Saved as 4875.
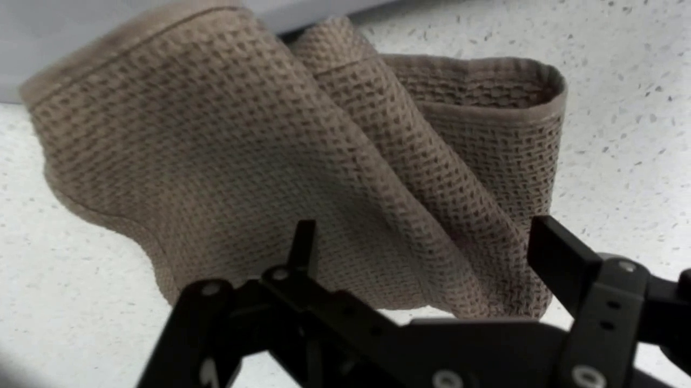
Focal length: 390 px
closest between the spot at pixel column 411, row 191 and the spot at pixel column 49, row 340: spot at pixel column 411, row 191
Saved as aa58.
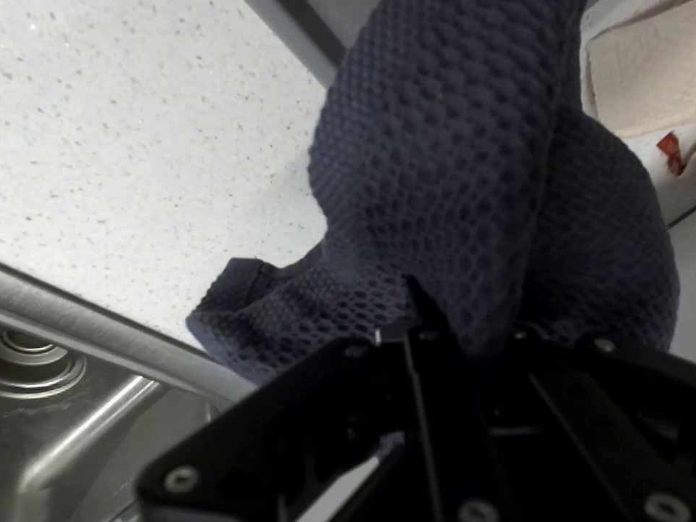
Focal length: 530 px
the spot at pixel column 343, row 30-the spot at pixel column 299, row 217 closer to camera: spot at pixel column 343, row 30
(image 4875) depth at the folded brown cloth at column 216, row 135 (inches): 6
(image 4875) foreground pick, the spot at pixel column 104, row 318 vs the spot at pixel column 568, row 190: spot at pixel column 568, row 190
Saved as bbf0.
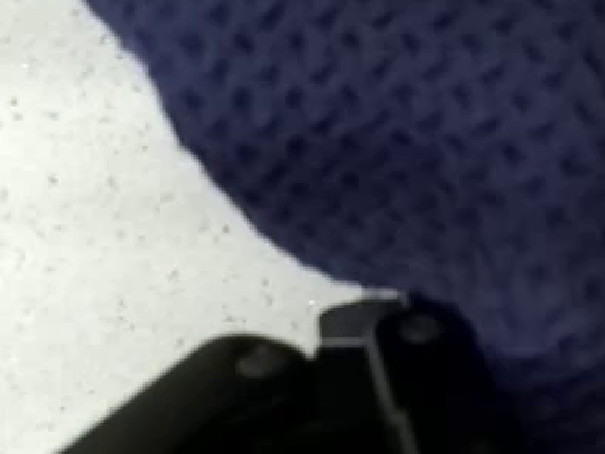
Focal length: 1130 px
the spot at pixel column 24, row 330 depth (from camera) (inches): 13
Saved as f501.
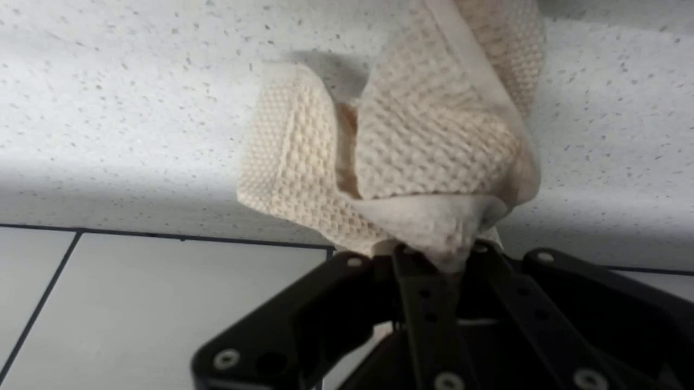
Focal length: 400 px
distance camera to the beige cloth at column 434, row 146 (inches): 5
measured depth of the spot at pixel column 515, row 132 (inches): 5
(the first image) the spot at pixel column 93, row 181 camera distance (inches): 6
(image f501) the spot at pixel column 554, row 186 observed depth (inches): 10
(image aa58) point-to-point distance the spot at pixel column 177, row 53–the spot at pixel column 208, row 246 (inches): 5
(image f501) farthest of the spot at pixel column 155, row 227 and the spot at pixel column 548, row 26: spot at pixel column 155, row 227
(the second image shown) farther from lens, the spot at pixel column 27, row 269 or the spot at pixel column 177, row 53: spot at pixel column 27, row 269
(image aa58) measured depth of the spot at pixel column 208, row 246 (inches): 14
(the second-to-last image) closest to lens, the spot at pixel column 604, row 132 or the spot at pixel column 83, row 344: spot at pixel column 604, row 132
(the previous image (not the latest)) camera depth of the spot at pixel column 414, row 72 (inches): 5
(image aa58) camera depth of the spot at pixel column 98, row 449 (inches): 24
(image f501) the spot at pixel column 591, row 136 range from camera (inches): 9
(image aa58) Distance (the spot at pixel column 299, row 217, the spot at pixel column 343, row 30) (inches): 5
